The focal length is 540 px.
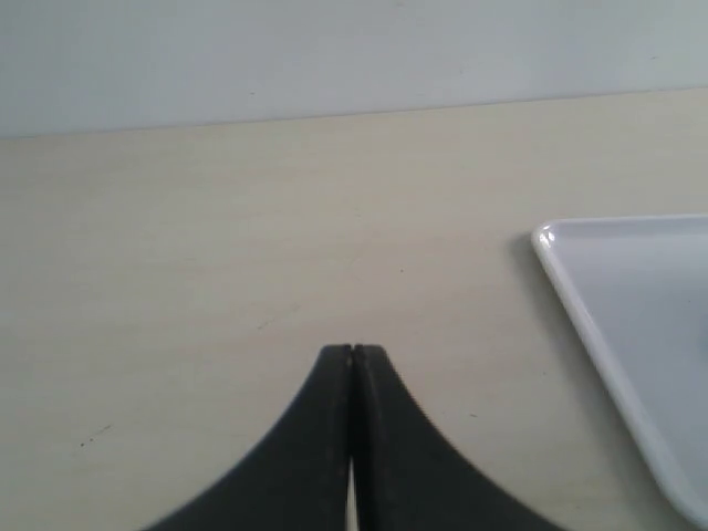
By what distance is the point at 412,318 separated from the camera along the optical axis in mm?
376

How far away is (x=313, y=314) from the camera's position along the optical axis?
0.382 meters

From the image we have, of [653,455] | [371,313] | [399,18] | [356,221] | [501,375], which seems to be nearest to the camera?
[653,455]

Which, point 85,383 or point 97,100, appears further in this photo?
point 97,100

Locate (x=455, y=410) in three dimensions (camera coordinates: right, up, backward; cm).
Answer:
(5.9, -9.7, -31.3)

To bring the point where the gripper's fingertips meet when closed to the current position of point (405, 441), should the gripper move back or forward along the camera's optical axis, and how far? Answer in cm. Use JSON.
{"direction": "back", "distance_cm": 4.1}

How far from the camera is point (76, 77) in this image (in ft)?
2.002

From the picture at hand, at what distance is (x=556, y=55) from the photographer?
25.80 inches

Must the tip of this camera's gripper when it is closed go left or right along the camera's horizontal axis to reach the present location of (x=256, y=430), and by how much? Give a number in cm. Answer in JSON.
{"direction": "left", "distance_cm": 5.5}

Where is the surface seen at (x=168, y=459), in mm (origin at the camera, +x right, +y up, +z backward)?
(-98, -117, -295)

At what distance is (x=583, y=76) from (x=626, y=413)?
49.4 cm

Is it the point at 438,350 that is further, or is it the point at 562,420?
the point at 438,350

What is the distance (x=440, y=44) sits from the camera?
24.82 inches

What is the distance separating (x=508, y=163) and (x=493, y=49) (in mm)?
170

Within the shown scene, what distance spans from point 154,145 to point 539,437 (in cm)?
49.9

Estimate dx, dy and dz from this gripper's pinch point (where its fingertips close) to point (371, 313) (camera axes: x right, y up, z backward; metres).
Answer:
(0.012, -0.019, -0.261)

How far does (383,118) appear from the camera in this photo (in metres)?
0.658

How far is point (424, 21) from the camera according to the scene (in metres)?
0.612

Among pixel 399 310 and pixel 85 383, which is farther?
pixel 399 310

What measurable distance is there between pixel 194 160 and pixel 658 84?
22.74 inches

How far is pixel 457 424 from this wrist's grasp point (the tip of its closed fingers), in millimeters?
207

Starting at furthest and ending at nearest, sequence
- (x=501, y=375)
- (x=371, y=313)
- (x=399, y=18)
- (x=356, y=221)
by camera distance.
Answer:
(x=399, y=18) → (x=356, y=221) → (x=371, y=313) → (x=501, y=375)

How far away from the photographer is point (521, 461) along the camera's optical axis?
28.7 cm

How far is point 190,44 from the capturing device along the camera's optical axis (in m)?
0.600

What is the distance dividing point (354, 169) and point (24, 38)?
0.375 m

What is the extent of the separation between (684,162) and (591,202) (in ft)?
0.443

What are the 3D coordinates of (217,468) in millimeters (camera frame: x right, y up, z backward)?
(-71, -120, -289)
